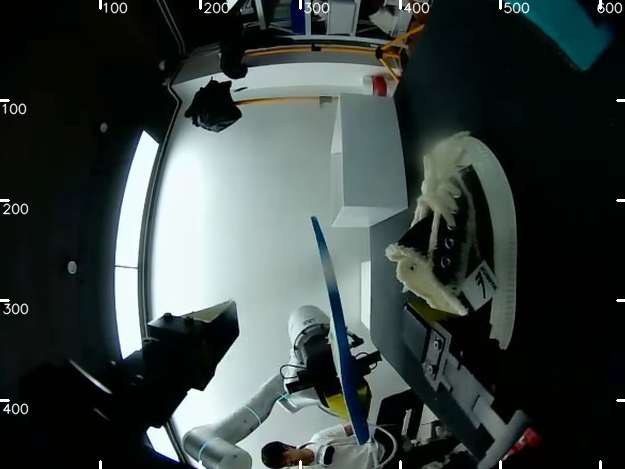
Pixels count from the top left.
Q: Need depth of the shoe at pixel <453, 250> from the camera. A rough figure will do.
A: Around 164 mm.
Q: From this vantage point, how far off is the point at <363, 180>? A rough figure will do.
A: That's 445 mm.
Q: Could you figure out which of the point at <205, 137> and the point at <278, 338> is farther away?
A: The more distant is the point at <205, 137>.
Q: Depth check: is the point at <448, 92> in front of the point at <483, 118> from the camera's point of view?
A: No
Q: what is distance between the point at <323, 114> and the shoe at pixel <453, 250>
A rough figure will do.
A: Close to 1934 mm.
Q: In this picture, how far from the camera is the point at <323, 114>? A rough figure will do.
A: Estimated at 1779 mm.
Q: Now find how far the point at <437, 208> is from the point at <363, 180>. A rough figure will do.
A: Somewhere around 282 mm.
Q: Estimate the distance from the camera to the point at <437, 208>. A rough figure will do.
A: About 178 mm from the camera.
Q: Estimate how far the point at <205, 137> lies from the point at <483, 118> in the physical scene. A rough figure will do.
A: I'd say 2133 mm.
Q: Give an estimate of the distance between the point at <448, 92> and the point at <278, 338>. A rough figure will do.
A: About 1654 mm, straight-line.
